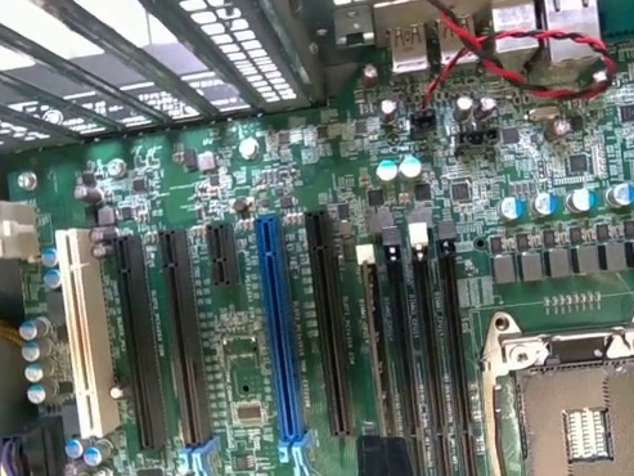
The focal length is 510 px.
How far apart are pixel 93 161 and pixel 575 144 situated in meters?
0.20

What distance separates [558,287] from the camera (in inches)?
7.63

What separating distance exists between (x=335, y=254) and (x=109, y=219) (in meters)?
0.10

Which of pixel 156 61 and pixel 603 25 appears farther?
pixel 603 25

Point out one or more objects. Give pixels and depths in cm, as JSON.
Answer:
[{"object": "empty processor socket", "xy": [585, 430], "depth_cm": 19.0}]

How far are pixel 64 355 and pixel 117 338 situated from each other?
26 millimetres

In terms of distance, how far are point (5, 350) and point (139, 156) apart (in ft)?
0.33

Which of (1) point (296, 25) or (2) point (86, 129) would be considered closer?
(1) point (296, 25)

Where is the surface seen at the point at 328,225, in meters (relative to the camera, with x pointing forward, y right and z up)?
(0.203, 0.005, 0.005)

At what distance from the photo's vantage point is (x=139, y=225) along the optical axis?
221mm

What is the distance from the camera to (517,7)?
0.17 m

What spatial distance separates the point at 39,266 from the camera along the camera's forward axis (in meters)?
0.23

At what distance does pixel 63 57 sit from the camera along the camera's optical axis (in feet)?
0.47

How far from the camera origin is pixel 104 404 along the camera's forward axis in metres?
0.21

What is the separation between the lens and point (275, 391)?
7.91 inches

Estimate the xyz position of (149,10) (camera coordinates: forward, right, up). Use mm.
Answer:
(120, -38, 52)

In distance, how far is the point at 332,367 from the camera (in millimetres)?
199
